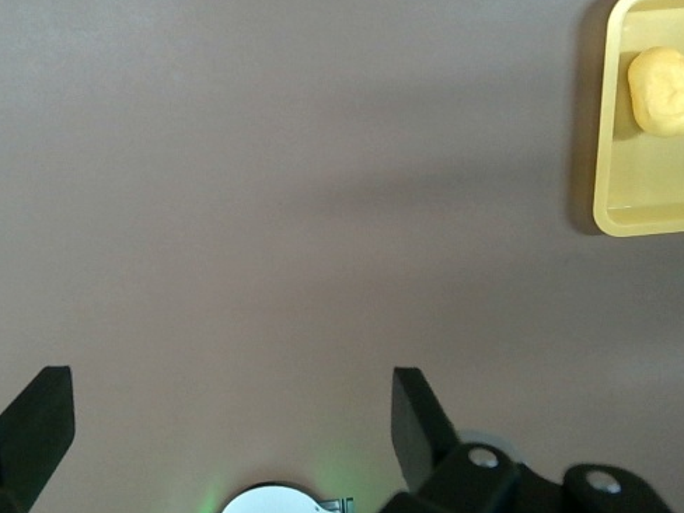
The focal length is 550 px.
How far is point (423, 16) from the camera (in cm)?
54.8
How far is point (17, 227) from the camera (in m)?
0.588
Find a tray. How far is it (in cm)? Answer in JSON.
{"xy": [656, 219], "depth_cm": 59.8}
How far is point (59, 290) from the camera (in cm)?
60.7
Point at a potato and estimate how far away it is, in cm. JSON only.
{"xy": [663, 91], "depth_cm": 53.9}
